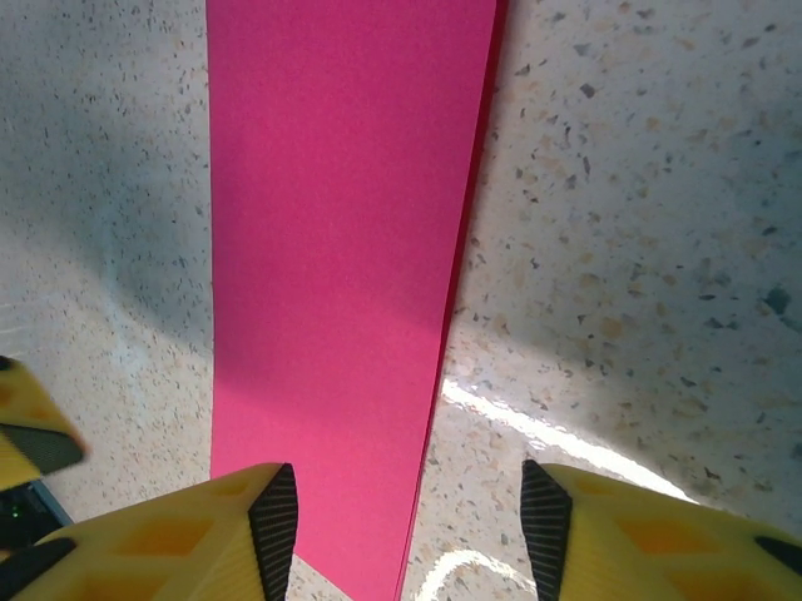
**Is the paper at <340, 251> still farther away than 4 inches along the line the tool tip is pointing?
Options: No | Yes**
No

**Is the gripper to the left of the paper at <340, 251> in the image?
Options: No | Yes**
No

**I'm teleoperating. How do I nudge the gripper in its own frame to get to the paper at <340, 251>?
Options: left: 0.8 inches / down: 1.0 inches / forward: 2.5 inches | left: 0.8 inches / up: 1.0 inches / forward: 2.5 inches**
left: 0.8 inches / up: 1.0 inches / forward: 2.5 inches

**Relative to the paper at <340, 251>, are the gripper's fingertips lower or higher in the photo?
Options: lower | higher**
lower

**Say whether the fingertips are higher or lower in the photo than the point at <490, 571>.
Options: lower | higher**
higher

